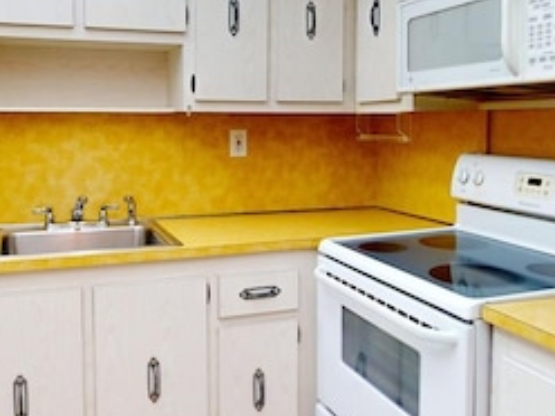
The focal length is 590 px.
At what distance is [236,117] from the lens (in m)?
2.56

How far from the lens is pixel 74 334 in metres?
1.86

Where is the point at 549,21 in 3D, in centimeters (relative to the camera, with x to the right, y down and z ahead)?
(65, -45, 144)

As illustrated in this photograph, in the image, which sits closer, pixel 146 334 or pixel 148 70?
pixel 146 334

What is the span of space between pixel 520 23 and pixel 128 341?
147 centimetres

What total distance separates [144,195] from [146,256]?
61 centimetres

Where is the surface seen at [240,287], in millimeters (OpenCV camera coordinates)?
(-134, 263, 2051)

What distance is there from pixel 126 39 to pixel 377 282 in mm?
1209

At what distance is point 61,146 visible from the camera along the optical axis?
2299 millimetres

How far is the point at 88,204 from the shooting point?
2.37 metres

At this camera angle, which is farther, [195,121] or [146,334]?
[195,121]

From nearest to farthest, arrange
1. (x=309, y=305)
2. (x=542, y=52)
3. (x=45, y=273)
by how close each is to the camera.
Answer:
(x=542, y=52), (x=45, y=273), (x=309, y=305)

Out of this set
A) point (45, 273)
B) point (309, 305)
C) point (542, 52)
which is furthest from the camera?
point (309, 305)

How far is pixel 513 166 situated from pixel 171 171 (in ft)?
4.31

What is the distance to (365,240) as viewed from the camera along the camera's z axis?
6.61 ft

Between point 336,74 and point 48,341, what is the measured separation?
1446 mm

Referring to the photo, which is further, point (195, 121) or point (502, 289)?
point (195, 121)

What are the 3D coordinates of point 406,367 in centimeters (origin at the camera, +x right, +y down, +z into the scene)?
(33, 41, 163)

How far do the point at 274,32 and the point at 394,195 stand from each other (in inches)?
37.5

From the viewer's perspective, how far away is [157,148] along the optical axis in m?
2.45

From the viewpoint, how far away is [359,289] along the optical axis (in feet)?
5.75

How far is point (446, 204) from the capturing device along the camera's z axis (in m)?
2.40

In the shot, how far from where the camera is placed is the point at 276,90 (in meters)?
2.29
